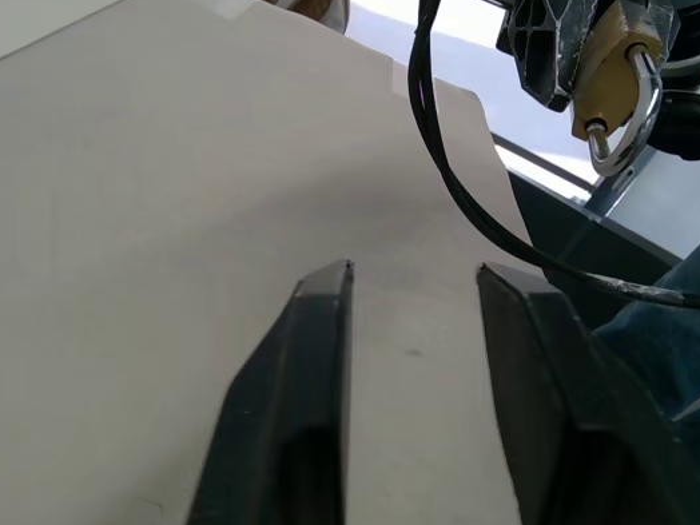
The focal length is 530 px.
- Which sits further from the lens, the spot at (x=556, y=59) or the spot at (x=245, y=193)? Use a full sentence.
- From the camera's viewpoint, the farther of the spot at (x=245, y=193) and the spot at (x=556, y=59) is the spot at (x=245, y=193).
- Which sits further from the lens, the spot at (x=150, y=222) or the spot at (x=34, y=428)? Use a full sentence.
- From the camera's viewpoint, the farther of the spot at (x=34, y=428) and the spot at (x=150, y=222) is the spot at (x=150, y=222).
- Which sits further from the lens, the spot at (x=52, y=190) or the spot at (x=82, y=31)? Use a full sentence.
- From the camera's viewpoint, the farther of the spot at (x=82, y=31) and the spot at (x=52, y=190) is the spot at (x=82, y=31).
